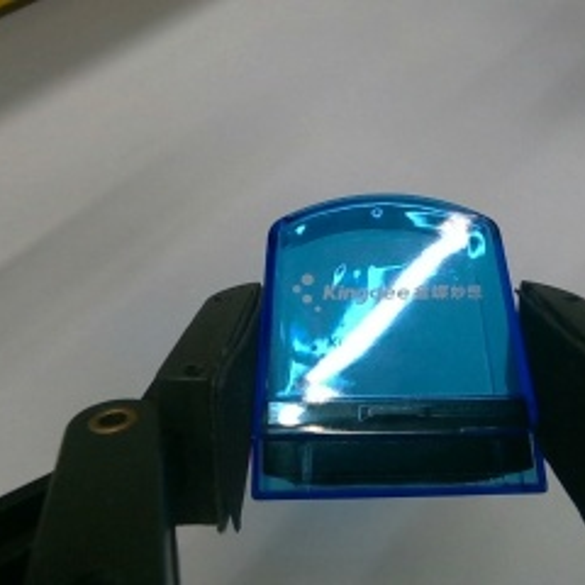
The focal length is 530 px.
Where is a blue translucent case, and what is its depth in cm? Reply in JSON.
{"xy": [396, 405], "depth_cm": 8.8}
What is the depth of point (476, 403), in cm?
8.9
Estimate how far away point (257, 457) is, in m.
0.081
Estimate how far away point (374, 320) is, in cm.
9.2
